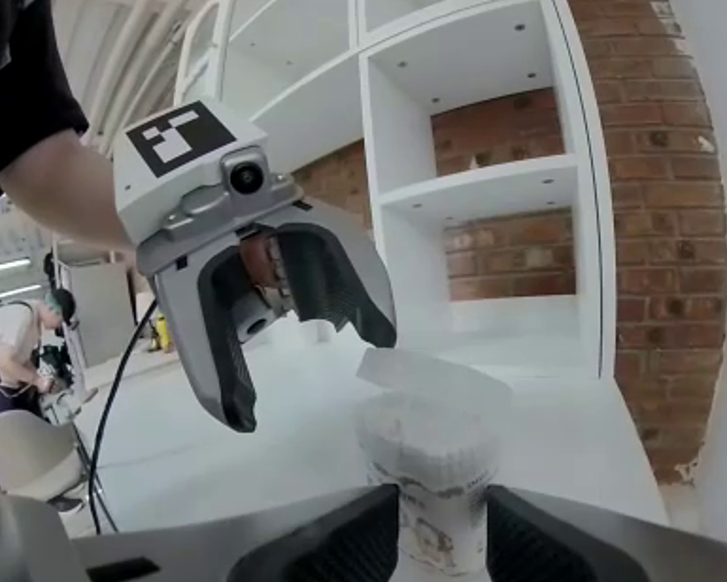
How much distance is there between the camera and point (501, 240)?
0.592 m

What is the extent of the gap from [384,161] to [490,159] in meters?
0.314

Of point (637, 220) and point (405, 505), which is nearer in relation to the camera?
point (405, 505)

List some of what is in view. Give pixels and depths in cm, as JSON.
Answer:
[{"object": "translucent cylindrical cotton swab container", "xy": [433, 435], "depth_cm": 9.3}]

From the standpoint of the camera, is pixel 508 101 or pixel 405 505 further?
pixel 508 101

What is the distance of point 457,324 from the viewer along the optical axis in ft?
1.939

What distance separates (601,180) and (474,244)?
39.5 centimetres

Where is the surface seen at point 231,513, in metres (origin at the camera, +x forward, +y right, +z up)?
(0.177, -0.111, -0.159)

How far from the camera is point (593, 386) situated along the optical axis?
0.759 ft

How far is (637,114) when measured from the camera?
1.268 ft

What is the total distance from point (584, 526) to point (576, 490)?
0.395ft

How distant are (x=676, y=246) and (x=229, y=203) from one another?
703 millimetres

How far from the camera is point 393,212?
1.428 feet

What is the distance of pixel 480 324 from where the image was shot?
55.7 cm

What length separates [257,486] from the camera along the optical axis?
0.680 ft

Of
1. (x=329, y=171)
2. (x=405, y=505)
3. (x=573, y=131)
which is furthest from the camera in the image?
(x=329, y=171)

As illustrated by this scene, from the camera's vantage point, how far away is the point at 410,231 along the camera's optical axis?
0.474 meters

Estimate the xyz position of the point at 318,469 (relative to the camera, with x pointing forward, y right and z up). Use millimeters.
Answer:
(215, -45, -146)
